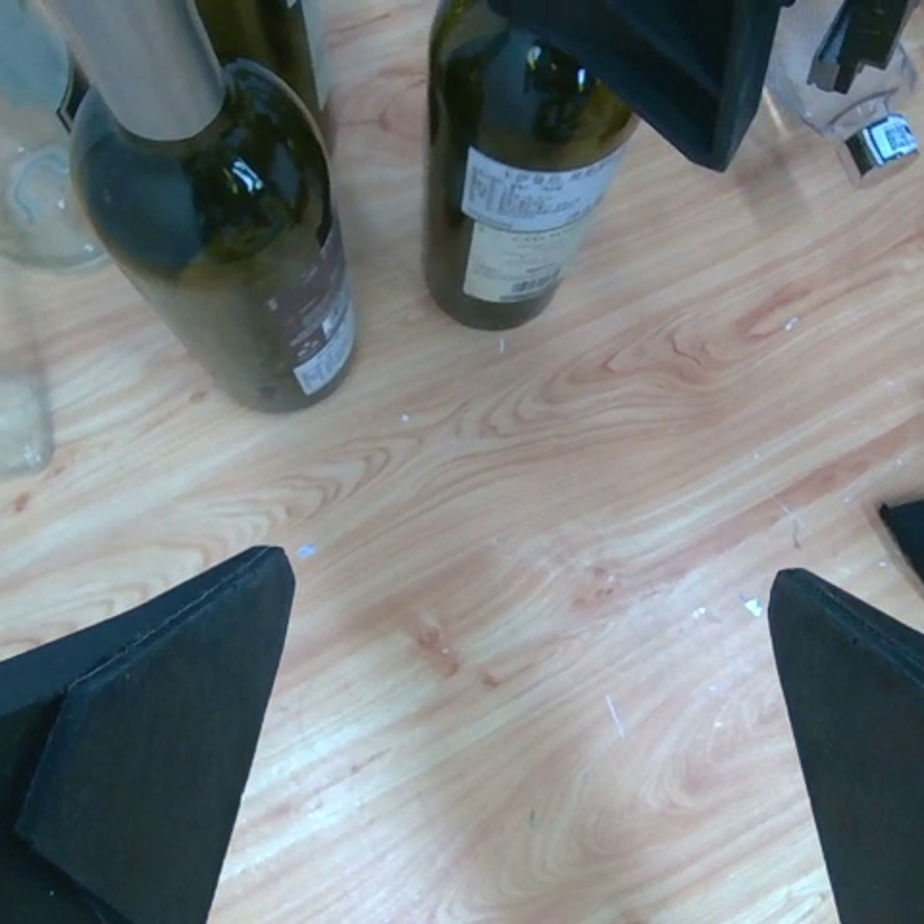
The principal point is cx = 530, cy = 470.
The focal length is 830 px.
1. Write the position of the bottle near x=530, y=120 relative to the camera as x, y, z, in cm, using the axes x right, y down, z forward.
[0.0, -10.6, 25.0]
